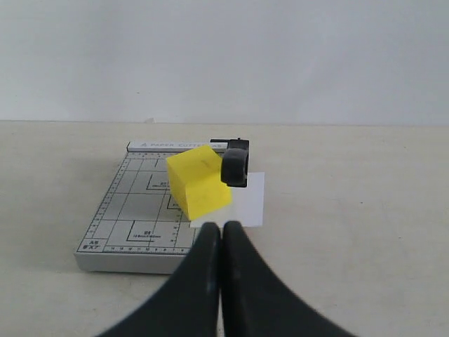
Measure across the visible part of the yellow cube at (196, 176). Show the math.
Real span ≈ 8.3 cm
Edges: (187, 150), (208, 212)
Span in the image = √((208 − 187)² + (212 − 150)²) = 65 px
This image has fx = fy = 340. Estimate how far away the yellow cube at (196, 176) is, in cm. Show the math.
Depth = focal length × real span ÷ span in the image = 340 × 8.3 ÷ 65 = 43.4 cm
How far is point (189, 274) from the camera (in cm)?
8.3
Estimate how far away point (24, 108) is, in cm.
72.7
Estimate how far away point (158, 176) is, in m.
0.51
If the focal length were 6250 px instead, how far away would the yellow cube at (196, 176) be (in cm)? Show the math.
Depth = focal length × real span ÷ span in the image = 6250 × 8.3 ÷ 65 = 798.1 cm
